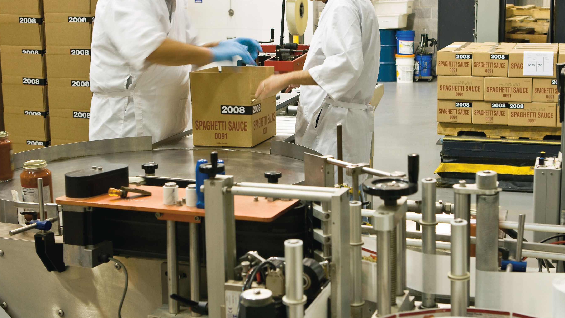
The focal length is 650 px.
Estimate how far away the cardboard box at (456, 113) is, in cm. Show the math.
Edges: (437, 110), (472, 112)
True size ≈ 25.1 cm
Size in the image = √((472 - 437)² + (112 - 110)²) = 35 px
Depth = focal length · true size / size in the image = 650 · 25.1 / 35 = 466.1 cm
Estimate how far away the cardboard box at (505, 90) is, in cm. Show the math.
Edges: (483, 88), (531, 89)
True size ≈ 33.4 cm
Size in the image = √((531 - 483)² + (89 - 88)²) = 48 px
Depth = focal length · true size / size in the image = 650 · 33.4 / 48 = 452.3 cm
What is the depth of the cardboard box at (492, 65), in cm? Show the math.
Edges: (472, 64), (508, 64)
True size ≈ 25.0 cm
Size in the image = 508 - 472 = 36 px
Depth = focal length · true size / size in the image = 650 · 25.0 / 36 = 451.4 cm
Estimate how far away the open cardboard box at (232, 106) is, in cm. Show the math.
Edges: (191, 109), (276, 109)
True size ≈ 28.7 cm
Size in the image = 276 - 191 = 85 px
Depth = focal length · true size / size in the image = 650 · 28.7 / 85 = 219.5 cm
